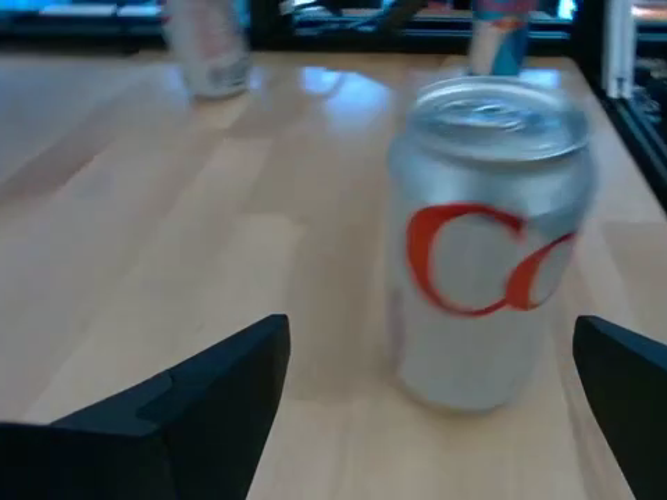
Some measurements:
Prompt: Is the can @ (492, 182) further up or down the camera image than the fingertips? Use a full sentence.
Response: The can @ (492, 182) is further up in the camera image.

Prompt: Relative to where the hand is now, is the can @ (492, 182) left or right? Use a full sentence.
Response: Aligning the TCP with the can @ (492, 182) requires a shift to the right.

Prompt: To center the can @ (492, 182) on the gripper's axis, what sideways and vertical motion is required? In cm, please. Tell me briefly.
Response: You'd move 1.8 cm right and 3.2 cm up.

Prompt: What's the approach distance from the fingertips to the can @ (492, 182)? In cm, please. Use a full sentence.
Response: The gripper's remaining advance to be level with the can @ (492, 182) is 2.4 cm.

